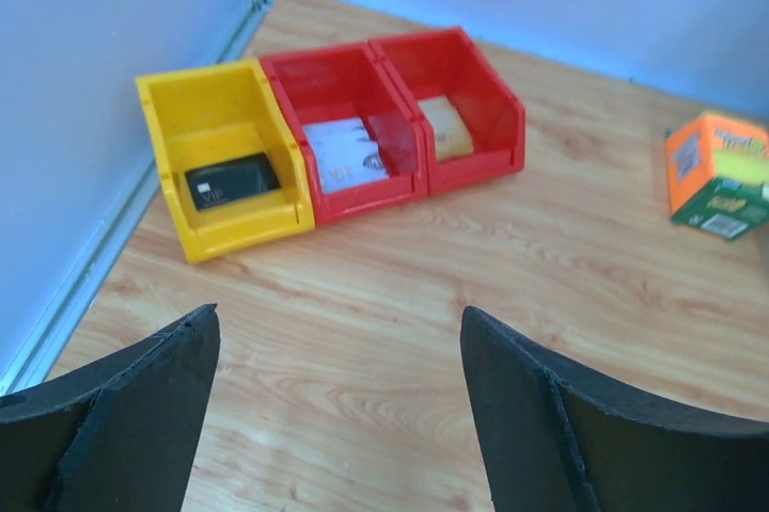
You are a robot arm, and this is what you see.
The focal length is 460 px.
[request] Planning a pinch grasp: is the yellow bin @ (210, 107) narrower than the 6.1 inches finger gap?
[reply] yes
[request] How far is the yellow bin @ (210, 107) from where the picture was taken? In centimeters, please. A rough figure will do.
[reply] 48
